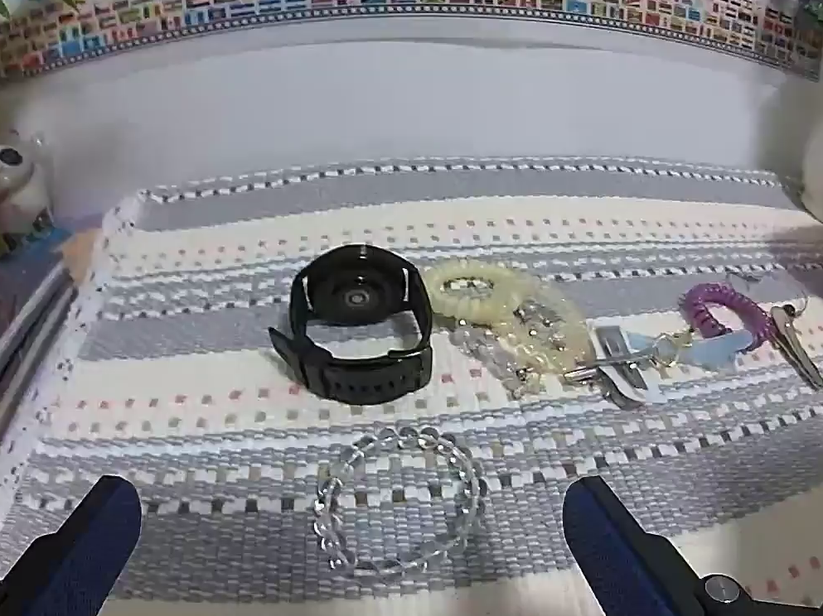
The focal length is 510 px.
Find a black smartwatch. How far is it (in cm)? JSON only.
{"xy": [350, 286], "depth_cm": 22.8}
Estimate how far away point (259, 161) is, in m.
0.38
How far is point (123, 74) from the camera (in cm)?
32.7
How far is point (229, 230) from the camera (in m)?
0.32
